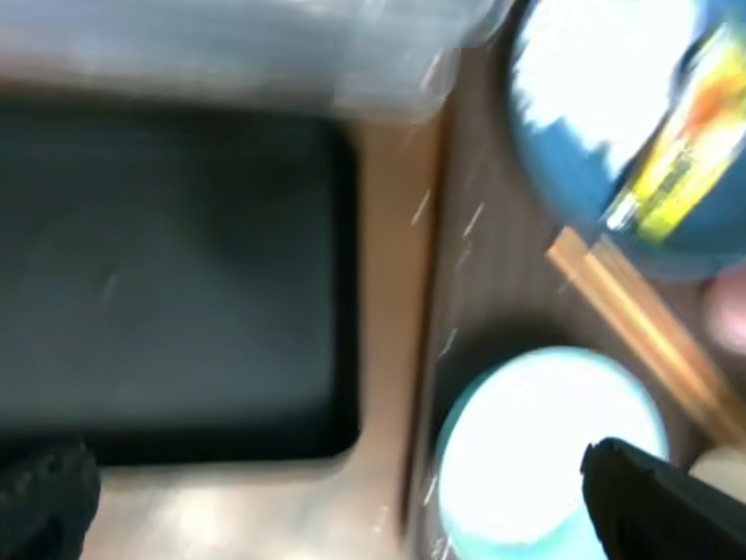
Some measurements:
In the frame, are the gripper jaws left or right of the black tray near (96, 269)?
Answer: right
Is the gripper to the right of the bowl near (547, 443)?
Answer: no
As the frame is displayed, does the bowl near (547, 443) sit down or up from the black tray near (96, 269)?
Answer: down
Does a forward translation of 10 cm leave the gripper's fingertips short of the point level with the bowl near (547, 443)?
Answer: yes
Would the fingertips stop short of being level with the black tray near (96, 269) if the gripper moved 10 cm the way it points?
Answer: yes
